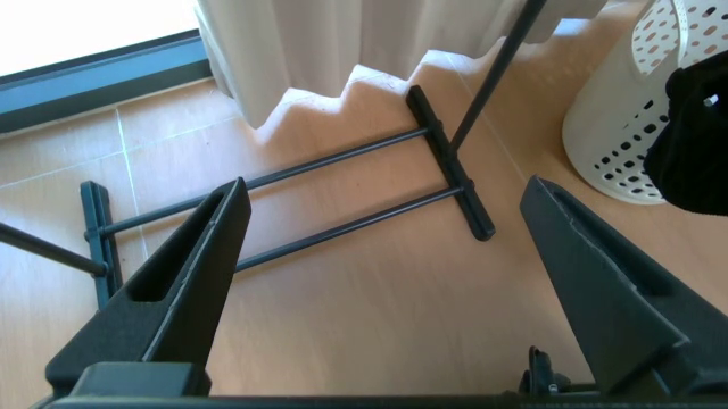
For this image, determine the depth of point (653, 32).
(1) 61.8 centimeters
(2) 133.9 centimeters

1

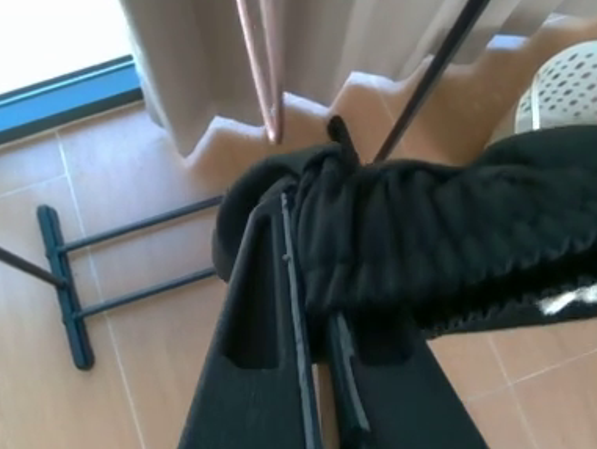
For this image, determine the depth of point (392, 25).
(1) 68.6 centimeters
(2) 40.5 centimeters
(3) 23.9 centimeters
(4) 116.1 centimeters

4

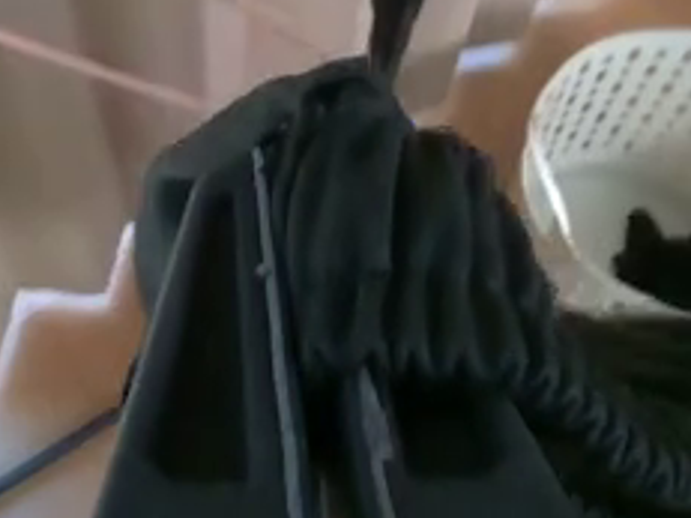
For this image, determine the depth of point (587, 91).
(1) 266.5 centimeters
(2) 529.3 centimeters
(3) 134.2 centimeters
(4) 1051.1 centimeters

3

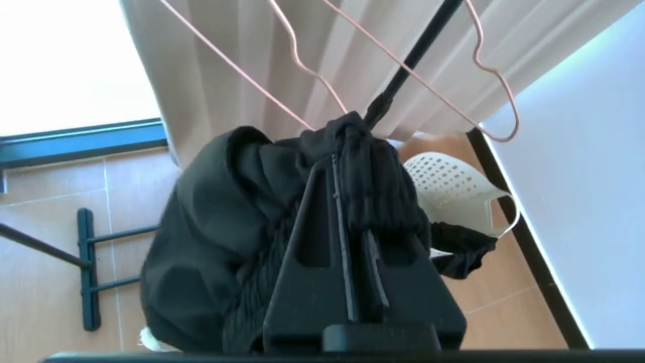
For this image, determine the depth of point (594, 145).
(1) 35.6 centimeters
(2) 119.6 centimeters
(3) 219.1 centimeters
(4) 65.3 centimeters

2

